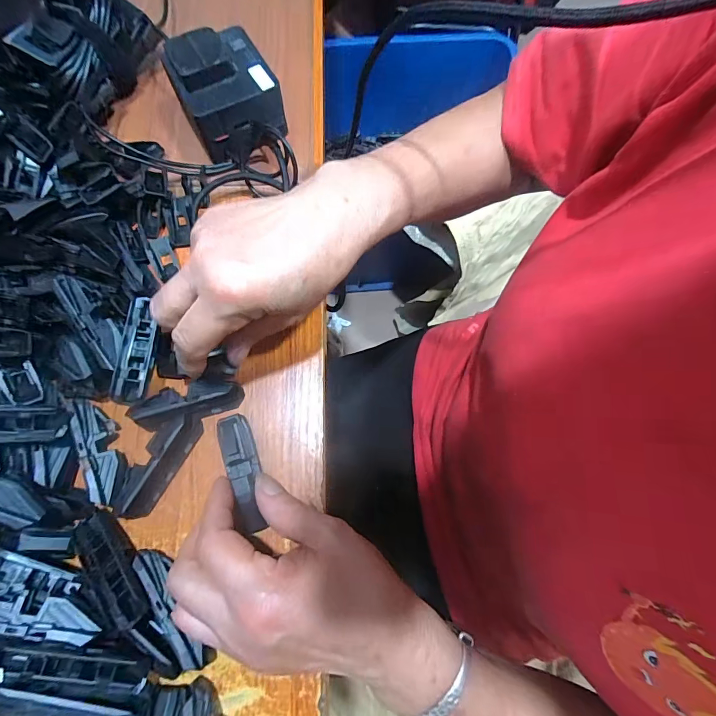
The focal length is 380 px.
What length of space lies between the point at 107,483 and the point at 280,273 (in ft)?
0.575

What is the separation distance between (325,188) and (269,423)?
0.511 feet

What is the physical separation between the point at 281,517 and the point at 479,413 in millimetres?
170

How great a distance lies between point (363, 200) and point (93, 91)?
0.880ft

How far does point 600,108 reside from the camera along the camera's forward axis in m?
0.220

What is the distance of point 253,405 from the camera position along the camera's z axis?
26.7 centimetres

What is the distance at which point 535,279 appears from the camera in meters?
0.245

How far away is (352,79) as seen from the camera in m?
0.835

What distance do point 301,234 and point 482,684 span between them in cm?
25.4

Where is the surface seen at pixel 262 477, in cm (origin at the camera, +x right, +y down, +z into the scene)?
(-6.1, 7.6, 24.0)

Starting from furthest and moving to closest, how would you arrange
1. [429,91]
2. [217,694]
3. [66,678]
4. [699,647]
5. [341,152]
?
[341,152]
[429,91]
[217,694]
[66,678]
[699,647]

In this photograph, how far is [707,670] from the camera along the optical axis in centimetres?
15.4

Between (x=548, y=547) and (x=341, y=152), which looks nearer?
(x=548, y=547)

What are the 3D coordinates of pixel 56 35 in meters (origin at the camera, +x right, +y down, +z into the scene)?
(-0.231, -0.246, 0.290)

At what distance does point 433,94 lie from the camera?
0.882m

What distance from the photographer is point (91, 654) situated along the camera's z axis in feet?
0.631

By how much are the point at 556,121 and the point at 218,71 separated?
0.802 ft

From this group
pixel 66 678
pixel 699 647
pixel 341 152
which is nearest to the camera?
pixel 699 647

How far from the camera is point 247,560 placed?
18.4 cm

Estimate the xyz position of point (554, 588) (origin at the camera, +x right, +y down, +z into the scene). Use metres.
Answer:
(0.114, 0.135, 0.223)

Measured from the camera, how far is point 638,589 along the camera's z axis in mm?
178

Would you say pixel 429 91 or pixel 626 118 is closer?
pixel 626 118
